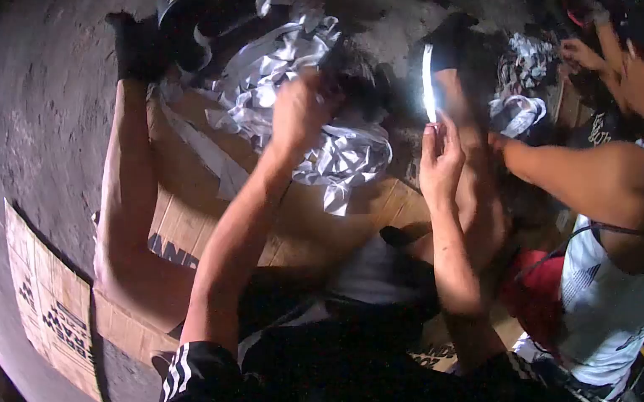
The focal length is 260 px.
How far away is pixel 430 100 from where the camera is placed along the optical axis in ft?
1.26

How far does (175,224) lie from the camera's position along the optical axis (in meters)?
0.52

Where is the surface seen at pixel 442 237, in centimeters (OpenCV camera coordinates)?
(19.4, 6.1, 38.3)

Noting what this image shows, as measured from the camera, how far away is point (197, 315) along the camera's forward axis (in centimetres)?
27.1

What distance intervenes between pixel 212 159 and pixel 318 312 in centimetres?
37.2

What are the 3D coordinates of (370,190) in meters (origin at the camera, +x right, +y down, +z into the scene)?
(0.107, -0.024, 0.569)

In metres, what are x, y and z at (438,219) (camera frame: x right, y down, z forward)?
(0.187, 0.031, 0.387)

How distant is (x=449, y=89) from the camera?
0.50 m

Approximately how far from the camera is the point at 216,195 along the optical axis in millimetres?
516

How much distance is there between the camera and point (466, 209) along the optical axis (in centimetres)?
47.2

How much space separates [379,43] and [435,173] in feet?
1.25

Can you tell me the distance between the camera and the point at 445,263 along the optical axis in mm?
380

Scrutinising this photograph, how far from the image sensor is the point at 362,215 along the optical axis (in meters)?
0.58

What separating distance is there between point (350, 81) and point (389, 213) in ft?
1.05

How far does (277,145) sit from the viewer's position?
343mm
